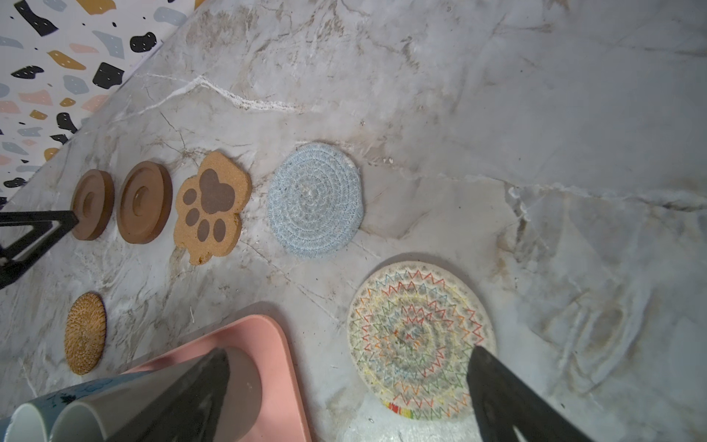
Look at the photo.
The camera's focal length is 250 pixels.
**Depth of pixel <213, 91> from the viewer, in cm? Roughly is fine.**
Approximately 33cm.

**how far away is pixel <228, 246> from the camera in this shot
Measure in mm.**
Roughly 270mm.

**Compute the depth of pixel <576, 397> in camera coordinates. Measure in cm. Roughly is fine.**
Roughly 15cm.

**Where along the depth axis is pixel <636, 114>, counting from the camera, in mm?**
Approximately 156mm.

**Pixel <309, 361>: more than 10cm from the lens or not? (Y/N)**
Y

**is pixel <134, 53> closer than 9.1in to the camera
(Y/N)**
N

